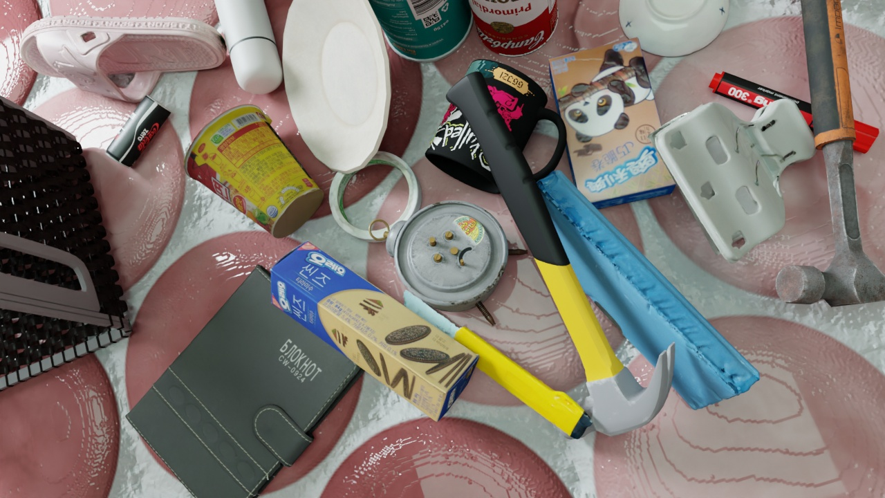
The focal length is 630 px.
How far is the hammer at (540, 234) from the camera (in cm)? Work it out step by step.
Opposite edges: (477, 72), (635, 429)
Real span parallel to the image plane: about 32.4 cm
Span in pixels = sqrt((635 - 477)^2 + (429 - 72)^2) = 390 px
Distance = focal length * real span / span in pixels = 630 * 32.4 / 390 = 52.3 cm
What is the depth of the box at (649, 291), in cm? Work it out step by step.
Opposite edges: (537, 183), (742, 392)
Real span parallel to the image plane: about 25.1 cm
Span in pixels = sqrt((742 - 537)^2 + (392 - 183)^2) = 293 px
Distance = focal length * real span / span in pixels = 630 * 25.1 / 293 = 54.0 cm
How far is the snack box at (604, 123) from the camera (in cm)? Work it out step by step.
Opposite edges: (593, 48), (629, 202)
Real span parallel to the image plane: about 15.0 cm
Span in pixels = sqrt((629 - 593)^2 + (202 - 48)^2) = 158 px
Distance = focal length * real span / span in pixels = 630 * 15.0 / 158 = 59.8 cm
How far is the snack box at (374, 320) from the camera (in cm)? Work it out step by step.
Opposite edges: (277, 262), (461, 392)
Real span parallel to the image plane: about 21.1 cm
Span in pixels = sqrt((461 - 277)^2 + (392 - 262)^2) = 225 px
Distance = focal length * real span / span in pixels = 630 * 21.1 / 225 = 59.1 cm
